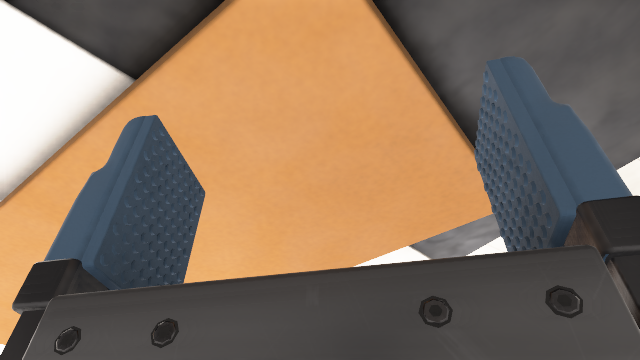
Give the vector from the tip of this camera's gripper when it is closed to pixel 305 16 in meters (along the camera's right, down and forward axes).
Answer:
(-0.008, -0.059, 0.053)

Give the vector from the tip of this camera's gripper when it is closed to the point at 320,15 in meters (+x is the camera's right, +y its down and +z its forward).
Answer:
(-0.001, -0.059, 0.052)

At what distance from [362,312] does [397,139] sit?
0.608 feet

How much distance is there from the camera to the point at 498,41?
8.29 inches

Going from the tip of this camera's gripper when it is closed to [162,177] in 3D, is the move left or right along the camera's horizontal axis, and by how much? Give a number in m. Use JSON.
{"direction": "left", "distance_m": 0.048}

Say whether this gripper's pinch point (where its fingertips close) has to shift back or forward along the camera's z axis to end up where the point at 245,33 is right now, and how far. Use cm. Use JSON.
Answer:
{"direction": "forward", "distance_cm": 5.9}

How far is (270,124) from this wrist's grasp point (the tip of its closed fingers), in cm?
10.5

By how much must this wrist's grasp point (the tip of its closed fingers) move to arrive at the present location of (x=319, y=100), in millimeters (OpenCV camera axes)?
(-1, -28, 87)

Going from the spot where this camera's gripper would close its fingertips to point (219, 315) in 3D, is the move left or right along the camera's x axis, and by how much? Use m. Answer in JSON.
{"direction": "left", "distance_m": 0.018}

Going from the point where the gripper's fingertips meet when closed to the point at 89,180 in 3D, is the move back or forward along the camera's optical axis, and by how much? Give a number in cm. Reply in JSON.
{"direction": "back", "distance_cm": 2.3}

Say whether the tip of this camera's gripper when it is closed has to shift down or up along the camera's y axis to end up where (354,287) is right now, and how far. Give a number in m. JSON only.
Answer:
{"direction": "down", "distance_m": 0.031}

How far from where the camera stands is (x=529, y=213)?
0.091m

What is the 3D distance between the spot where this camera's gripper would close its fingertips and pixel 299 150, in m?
0.115

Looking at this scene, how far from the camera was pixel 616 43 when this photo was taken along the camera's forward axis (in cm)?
21.1

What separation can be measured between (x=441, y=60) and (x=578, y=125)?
14.2 cm

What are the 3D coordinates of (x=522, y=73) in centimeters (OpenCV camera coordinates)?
(5.0, -2.6, 10.2)

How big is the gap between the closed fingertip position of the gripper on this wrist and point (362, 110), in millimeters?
97

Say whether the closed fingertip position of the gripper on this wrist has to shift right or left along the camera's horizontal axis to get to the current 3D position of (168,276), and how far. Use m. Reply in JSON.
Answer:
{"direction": "left", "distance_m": 0.045}

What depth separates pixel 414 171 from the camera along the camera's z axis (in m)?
0.259

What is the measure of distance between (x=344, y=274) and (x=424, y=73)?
18.2 cm
